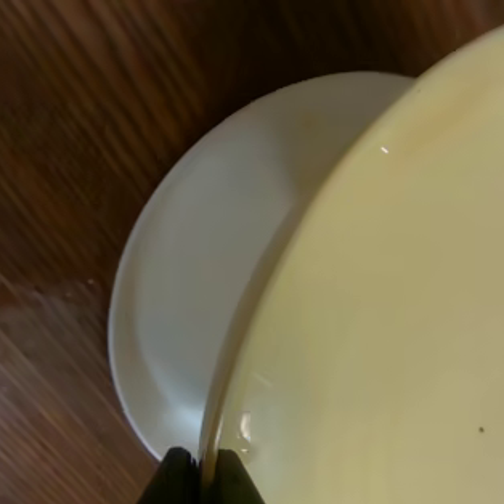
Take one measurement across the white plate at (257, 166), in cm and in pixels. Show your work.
Real size: about 14.5 cm
Edge pixels: (124, 406), (317, 78)
Size in pixels = sqrt((317 - 124)^2 + (406 - 78)^2) = 381 px
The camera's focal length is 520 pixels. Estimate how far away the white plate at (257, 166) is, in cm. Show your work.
Distance from the camera = focal length * real size / size in pixels = 520 * 14.5 / 381 = 19.8 cm
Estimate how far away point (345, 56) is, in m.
0.198
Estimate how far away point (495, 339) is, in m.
0.108
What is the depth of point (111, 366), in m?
0.204
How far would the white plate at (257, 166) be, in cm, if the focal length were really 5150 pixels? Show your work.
Distance from the camera = focal length * real size / size in pixels = 5150 * 14.5 / 381 = 196.0 cm
